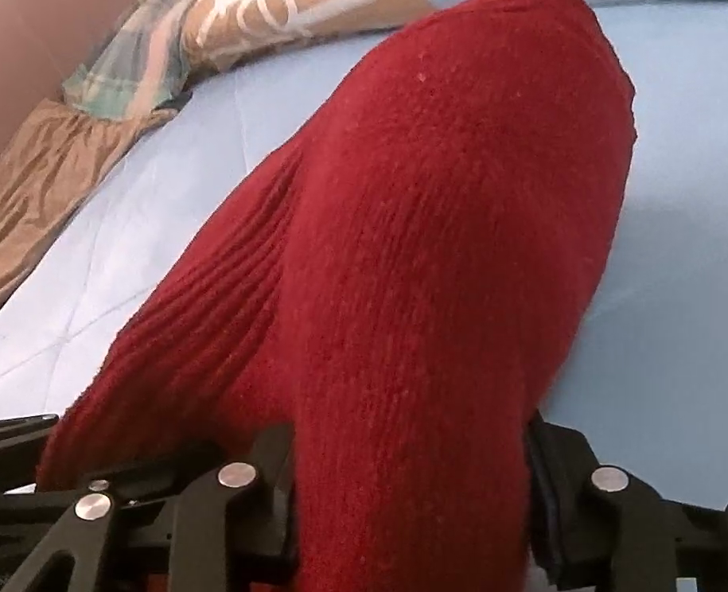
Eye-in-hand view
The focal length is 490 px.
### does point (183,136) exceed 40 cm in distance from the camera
Yes

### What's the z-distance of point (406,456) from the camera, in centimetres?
It's 7.6 cm away.

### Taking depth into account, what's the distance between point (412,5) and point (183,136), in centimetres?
I get 39.6 cm.

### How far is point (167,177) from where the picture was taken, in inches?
Roughly 24.0 in.

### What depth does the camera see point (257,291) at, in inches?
Roughly 5.3 in from the viewpoint.

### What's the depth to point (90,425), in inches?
Roughly 6.3 in from the viewpoint.

